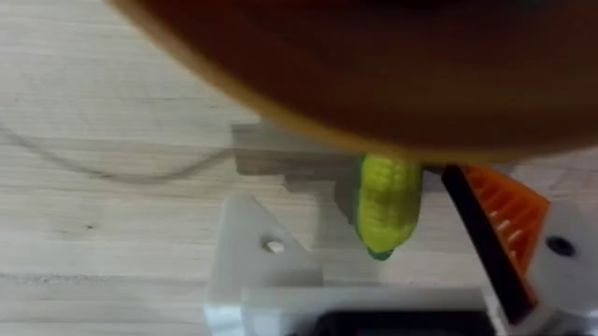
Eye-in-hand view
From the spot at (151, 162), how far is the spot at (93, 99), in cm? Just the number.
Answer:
4.2
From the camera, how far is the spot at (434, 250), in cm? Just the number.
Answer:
22.8
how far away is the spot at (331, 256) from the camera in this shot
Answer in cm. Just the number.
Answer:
22.9
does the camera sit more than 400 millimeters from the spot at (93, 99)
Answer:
no
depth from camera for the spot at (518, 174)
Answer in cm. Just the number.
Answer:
19.6
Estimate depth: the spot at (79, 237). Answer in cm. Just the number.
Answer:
21.6
